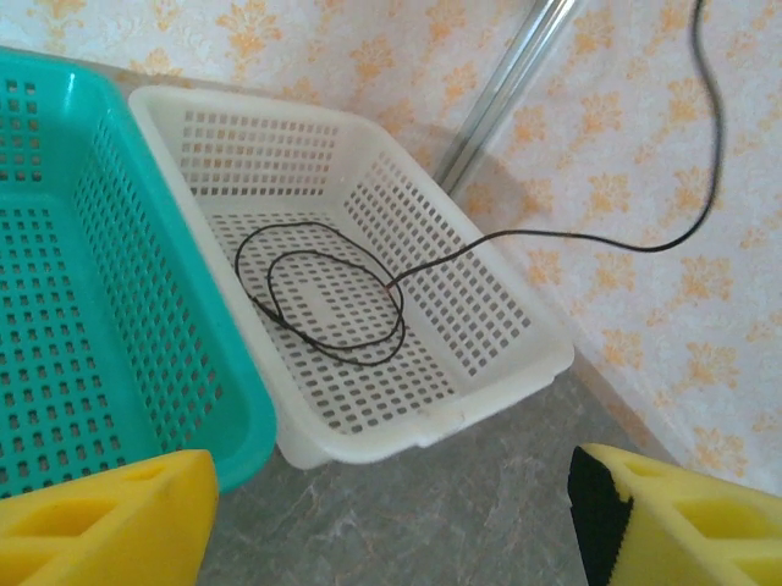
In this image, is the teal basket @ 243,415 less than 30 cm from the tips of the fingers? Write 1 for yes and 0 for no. 1
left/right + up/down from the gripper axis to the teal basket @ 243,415 left: 7.0 cm, down: 8.0 cm
